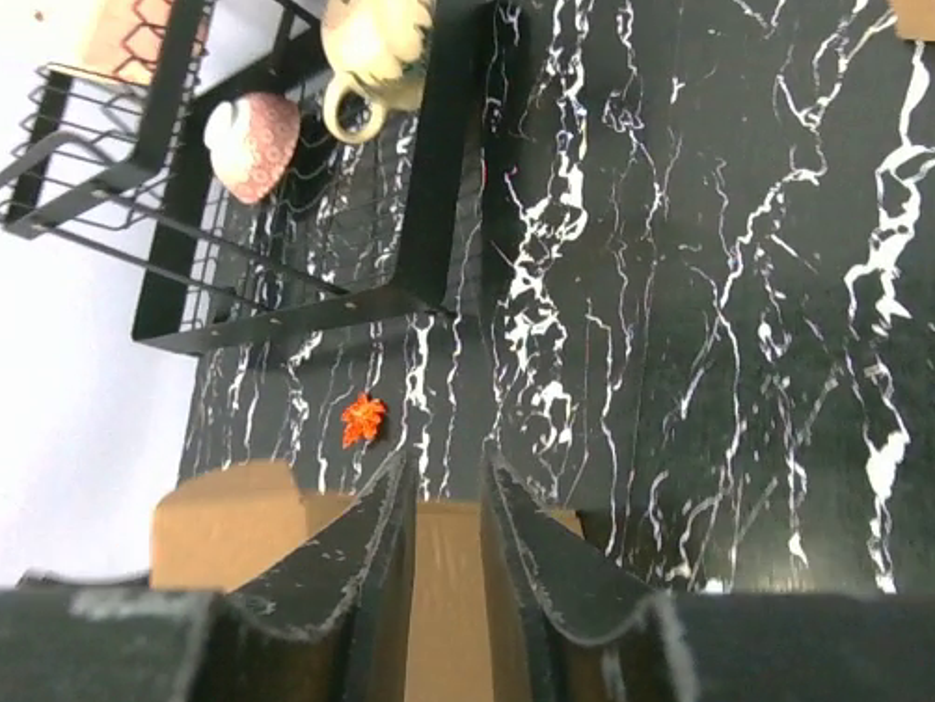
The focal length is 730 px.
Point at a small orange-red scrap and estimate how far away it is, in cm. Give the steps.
Position in the image: (365, 414)
Edges: (365, 393), (365, 440)
Apparent size = 440 - 393 = 47 px
Actual size: about 3.8 cm
Distance = focal length * actual size / apparent size = 730 * 3.8 / 47 = 59.0 cm
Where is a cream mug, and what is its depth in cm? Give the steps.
Position in the image: (379, 15)
Edges: (322, 44), (425, 58)
Apparent size = sqrt((425 - 322)^2 + (58 - 44)^2) = 104 px
Actual size: about 8.1 cm
Distance = focal length * actual size / apparent size = 730 * 8.1 / 104 = 56.9 cm
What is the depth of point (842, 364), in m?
0.332
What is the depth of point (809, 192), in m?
0.358
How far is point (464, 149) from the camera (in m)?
0.560
